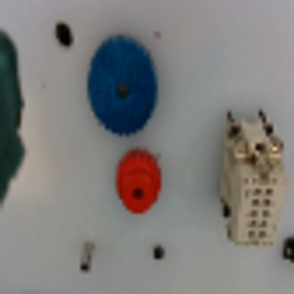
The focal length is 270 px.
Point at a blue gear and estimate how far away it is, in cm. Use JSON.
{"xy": [124, 82], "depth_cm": 30.8}
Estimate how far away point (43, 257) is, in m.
0.426
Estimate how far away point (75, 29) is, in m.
0.311
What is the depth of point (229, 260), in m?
0.400
